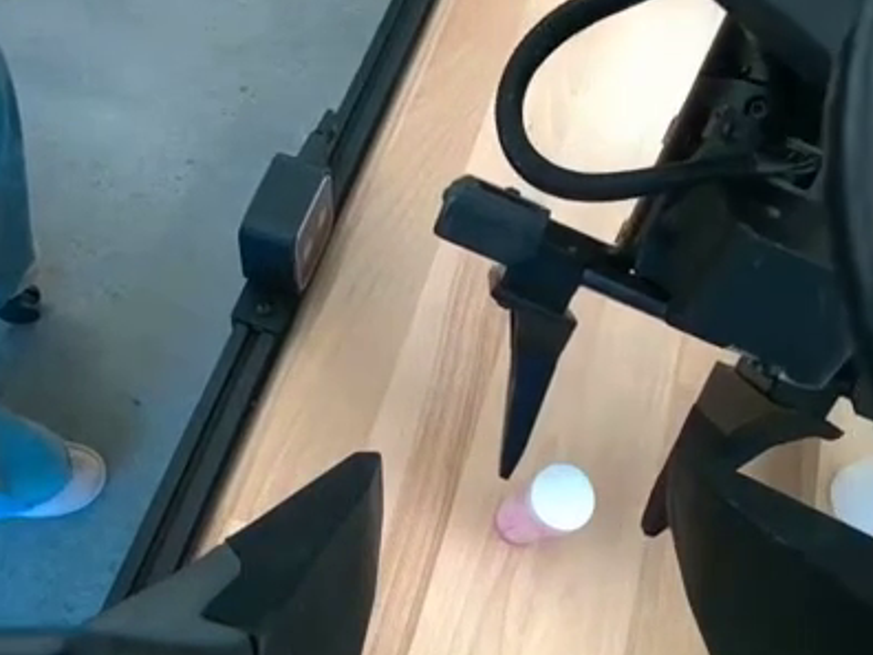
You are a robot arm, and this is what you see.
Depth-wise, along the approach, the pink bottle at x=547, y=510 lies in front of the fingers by 14.5 centimetres.
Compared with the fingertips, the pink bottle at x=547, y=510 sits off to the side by 2.8 centimetres to the right.
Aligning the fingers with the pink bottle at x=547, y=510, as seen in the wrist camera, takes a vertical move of 8.8 centimetres down.
